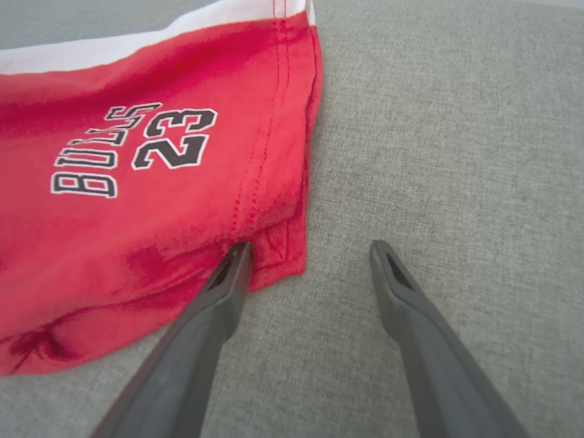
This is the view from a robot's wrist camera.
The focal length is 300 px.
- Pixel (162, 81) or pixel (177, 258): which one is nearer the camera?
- Pixel (177, 258).
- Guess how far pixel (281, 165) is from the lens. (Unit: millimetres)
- 103 mm.
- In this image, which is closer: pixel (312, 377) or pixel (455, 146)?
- Pixel (312, 377).
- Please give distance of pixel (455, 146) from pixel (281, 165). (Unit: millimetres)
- 66 mm.
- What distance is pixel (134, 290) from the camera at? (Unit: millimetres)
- 100 mm.
